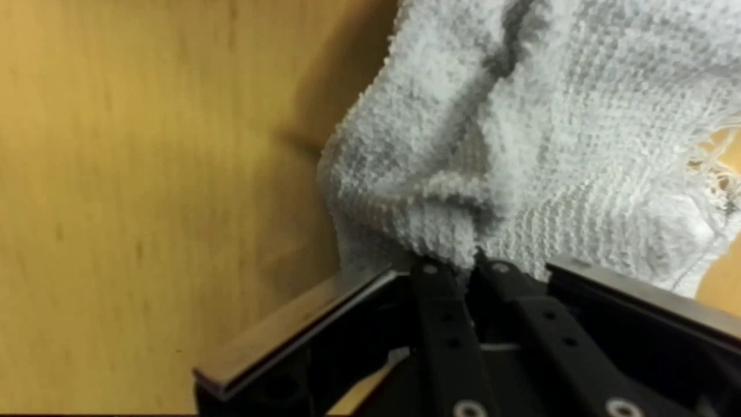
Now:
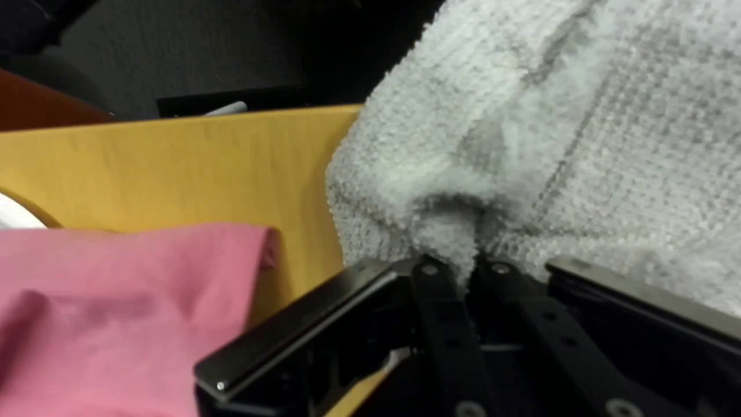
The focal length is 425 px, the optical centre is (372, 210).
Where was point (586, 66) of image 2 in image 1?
moved
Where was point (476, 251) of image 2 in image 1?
moved
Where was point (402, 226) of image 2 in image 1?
moved
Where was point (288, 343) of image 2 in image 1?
on the gripper
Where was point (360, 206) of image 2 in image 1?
moved
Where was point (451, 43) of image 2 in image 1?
moved
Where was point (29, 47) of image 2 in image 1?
out of view
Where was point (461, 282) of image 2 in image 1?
moved
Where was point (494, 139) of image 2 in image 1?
moved
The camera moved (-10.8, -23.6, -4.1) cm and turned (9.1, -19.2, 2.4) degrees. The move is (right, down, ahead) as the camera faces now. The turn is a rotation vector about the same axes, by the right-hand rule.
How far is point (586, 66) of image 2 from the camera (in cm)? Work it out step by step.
Same point in image 1: it moved, so can't triangulate
Depth: about 13.2 cm
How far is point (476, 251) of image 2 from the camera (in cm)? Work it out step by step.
Same point in image 1: it moved, so can't triangulate
Depth: about 13.5 cm
